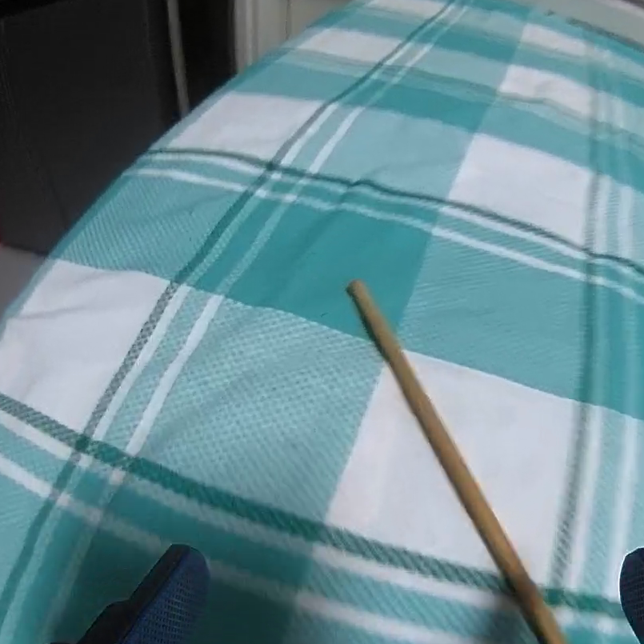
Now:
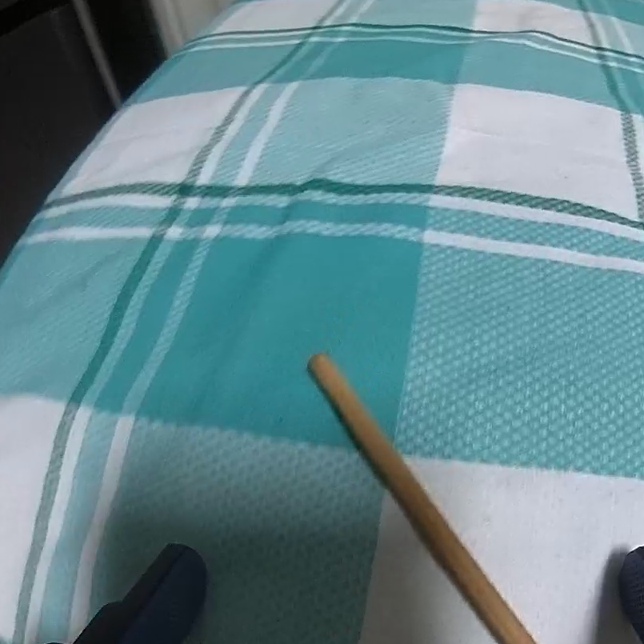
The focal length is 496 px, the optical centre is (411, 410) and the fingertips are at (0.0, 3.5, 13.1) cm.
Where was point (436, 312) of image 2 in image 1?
[432, 274]
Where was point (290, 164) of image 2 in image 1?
[349, 165]
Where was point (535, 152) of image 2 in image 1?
[520, 191]
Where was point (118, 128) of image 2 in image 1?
[218, 108]
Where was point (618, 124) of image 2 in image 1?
[588, 181]
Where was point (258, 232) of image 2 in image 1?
[322, 205]
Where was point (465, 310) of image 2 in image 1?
[451, 277]
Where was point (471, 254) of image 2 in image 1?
[461, 246]
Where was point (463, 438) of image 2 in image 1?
[435, 345]
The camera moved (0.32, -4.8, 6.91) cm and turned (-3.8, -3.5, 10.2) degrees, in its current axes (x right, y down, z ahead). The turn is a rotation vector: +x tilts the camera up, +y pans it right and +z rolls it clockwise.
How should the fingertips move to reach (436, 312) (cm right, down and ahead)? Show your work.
Same point in image 1: (432, 274)
Lens distortion: small
Without the rotation = (432, 274) rotated by (3.8, 3.5, -10.2) degrees = (435, 233)
Shift in y = 233 - 312 = -79 px
Pixels from centre = 233 - 410 = -177 px
Depth = (focal length × move down - pixels from centre × move ahead) / shift = (496 × (-4.8) - (-177) × 6.91) / (-79) = (-2380.8 - (-1223.07)) / (-79) = -1157.73 / (-79) = 14.7 cm
Right of the camera = (x - centre x) × depth / focal length = (436 - 411) × 14.7 / 496 = 0.7 cm
Down from the camera = (y - centre y) × depth / focal length = (312 - 410) × 14.7 / 496 = -2.9 cm
Offset = (right, down, depth) - fingertips = (0.7, -2.9, 14.7) - (0.0, 3.5, 13.1) = (0.7, -6.4, 1.6) cm
If I closed now, would that point be between the fingertips? no
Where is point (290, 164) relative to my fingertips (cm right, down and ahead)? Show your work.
Same point in image 1: (349, 165)
Lens distortion: significant, but it mostly cancels in the depth
Without the rotation = (349, 165) rotated by (3.8, 3.5, -10.2) degrees = (331, 138)
Shift in x = 331 - 290 = 41 px
Pixels from centre = 331 - 411 = -80 px
Depth = (focal length × move right - pixels from centre × move ahead) / shift = (496 × 0.32 - (-80) × 6.91) / 41 = (158.72 - (-552.8)) / 41 = 711.52 / 41 = 17.4 cm
Right of the camera ≈ -4.8 cm
Down from the camera ≈ -9.7 cm
Offset = (right, down, depth) - fingertips = (-4.8, -9.7, 17.4) - (0.0, 3.5, 13.1) = (-4.8, -13.2, 4.3) cm
If I closed now, would that point be between the fingertips? no
